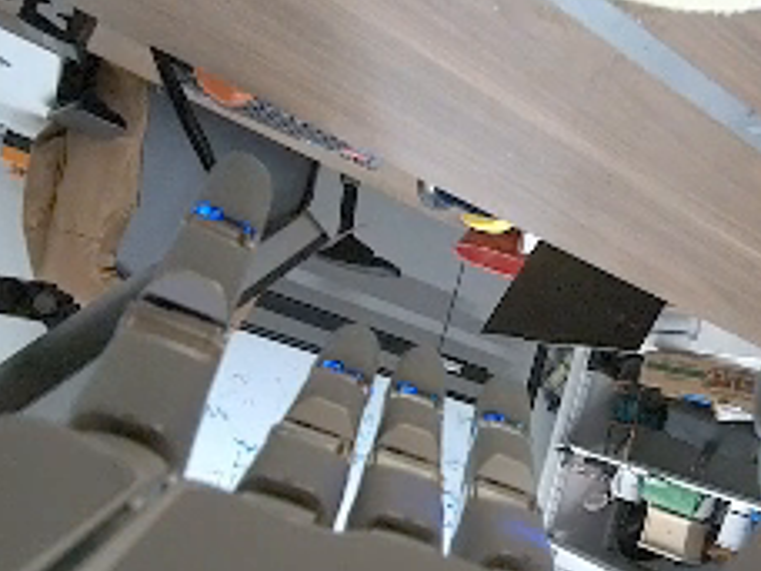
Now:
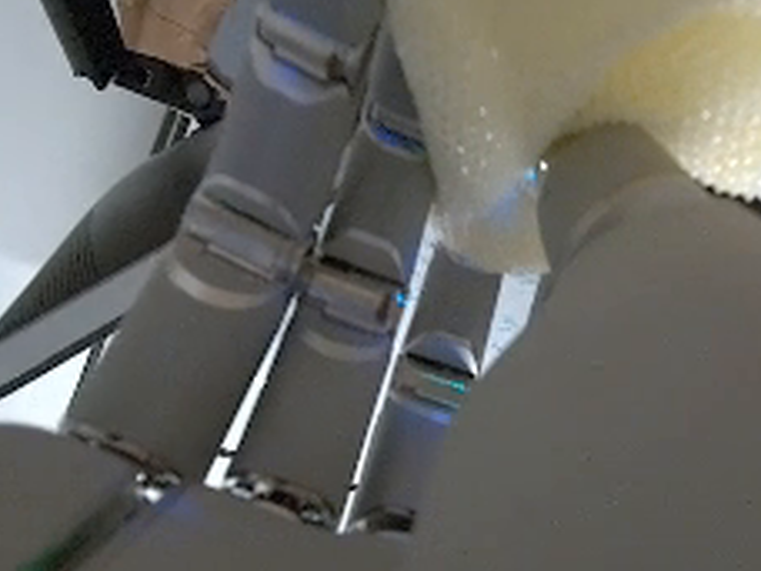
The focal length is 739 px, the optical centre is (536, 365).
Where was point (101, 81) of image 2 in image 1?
out of view
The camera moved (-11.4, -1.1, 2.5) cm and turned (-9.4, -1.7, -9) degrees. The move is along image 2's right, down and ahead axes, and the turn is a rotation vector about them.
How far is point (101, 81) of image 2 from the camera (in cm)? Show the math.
Match in image 1: out of view, so can't triangulate
Depth ≈ 61.2 cm
